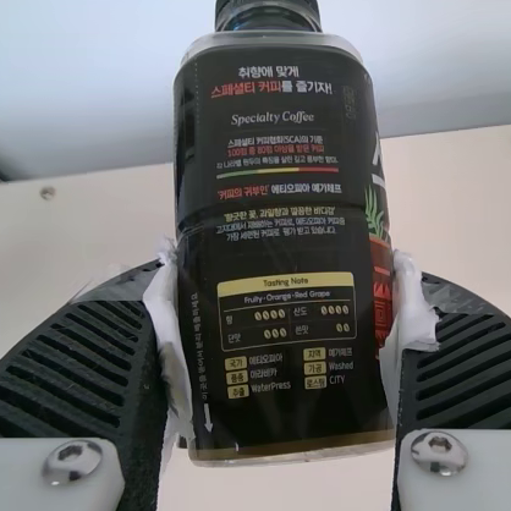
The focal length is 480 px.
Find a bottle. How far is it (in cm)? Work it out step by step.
Position in the image: (285, 251)
Opposite edges: (177, 226), (387, 220)
Apparent size = √((387 - 177)² + (226 - 220)²) = 210 px
Actual size ≈ 5.0 cm
Distance from the camera = focal length × actual size / apparent size = 480 × 5.0 / 210 = 11.4 cm
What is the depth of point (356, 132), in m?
0.12
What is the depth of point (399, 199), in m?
0.37
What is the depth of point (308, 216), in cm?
10.7
